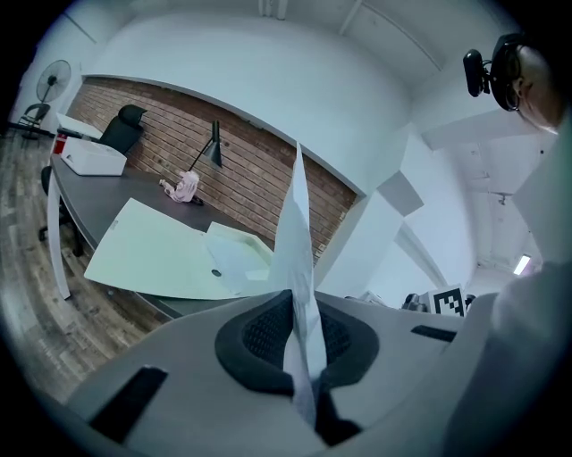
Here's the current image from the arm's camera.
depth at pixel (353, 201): 41.4 in.
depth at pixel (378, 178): 34.1 in.
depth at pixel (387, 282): 50.4 in.
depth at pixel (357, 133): 32.6 in.
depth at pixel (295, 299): 4.0 in.
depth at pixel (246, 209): 36.8 in.
